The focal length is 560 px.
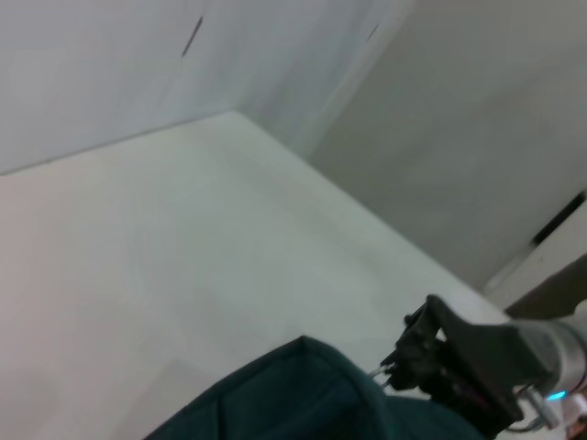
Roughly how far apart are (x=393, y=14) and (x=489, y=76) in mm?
341

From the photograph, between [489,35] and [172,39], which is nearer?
[172,39]

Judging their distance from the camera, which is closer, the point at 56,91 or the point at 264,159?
the point at 56,91

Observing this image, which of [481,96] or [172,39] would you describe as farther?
[481,96]

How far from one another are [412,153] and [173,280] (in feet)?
3.946

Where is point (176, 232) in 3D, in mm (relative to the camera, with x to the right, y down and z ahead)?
(-103, 9, 519)

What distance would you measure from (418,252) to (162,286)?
0.433m

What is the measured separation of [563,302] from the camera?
98.8cm

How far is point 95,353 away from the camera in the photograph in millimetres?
377

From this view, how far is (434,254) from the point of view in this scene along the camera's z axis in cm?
168.5

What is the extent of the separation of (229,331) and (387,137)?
119.5 centimetres

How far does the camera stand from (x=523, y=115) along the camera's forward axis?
144.4cm

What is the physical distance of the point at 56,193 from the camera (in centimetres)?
46.7

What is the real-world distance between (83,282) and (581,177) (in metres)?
1.408

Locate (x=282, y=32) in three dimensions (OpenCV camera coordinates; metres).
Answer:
(-0.007, -0.248, 0.731)

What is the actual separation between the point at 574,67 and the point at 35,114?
1.328m

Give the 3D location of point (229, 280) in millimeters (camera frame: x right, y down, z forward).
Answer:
(-53, 53, 512)

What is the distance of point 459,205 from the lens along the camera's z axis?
5.233 ft

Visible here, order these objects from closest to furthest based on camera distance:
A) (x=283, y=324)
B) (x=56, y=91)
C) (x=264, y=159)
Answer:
(x=56, y=91)
(x=283, y=324)
(x=264, y=159)

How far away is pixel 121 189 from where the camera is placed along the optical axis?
1.705 feet

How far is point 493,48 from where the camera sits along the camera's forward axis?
1.405 metres

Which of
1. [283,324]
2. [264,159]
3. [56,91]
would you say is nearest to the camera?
[56,91]

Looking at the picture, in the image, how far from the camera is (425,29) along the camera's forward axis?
4.740 ft
